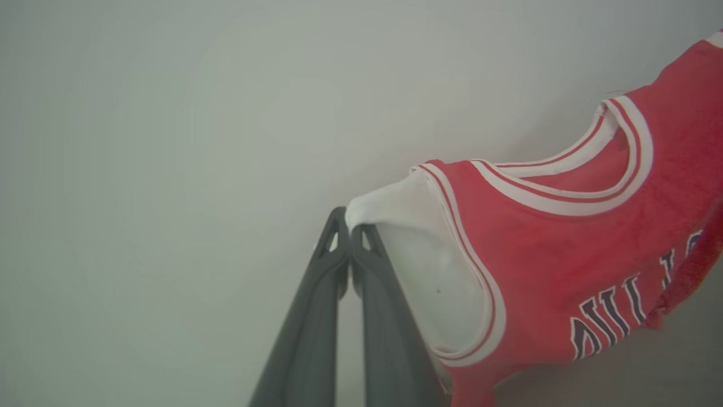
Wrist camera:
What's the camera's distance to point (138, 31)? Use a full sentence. Along the camera's viewing axis, point (138, 31) is 219 mm out.
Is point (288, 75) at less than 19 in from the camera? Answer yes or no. yes
